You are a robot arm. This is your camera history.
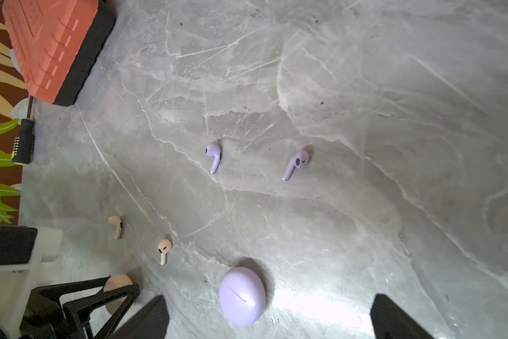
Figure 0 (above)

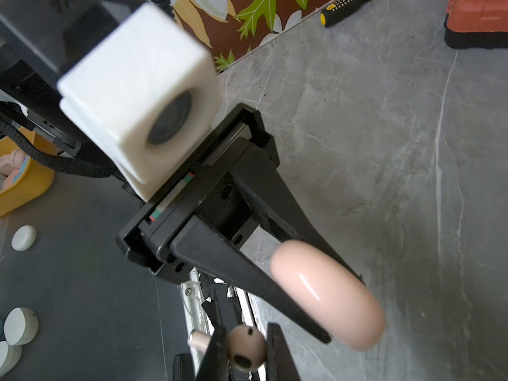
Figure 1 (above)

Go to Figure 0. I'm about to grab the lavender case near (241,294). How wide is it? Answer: 4.8 cm, roughly.
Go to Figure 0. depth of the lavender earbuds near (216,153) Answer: Depth: 23.5 cm.
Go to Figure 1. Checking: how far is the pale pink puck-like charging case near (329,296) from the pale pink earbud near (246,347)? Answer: 3.5 cm
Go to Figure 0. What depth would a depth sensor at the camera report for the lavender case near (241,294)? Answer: Somewhere near 19.7 cm.
